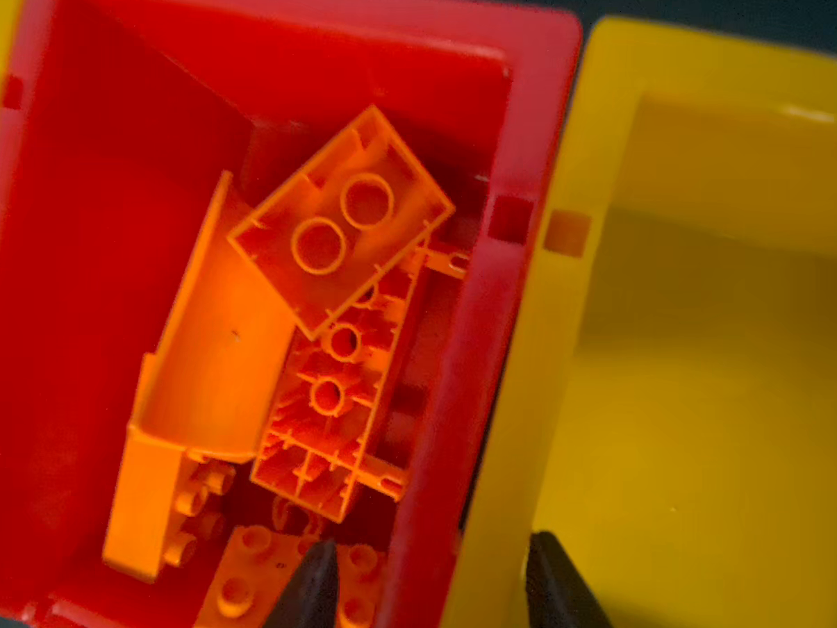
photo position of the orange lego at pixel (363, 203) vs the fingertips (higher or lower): higher
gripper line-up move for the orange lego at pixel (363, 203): left: 1.1cm, up: 5.5cm
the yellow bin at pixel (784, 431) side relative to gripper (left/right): right
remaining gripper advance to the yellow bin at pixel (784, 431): 4.5cm
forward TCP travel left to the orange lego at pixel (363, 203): 5.2cm
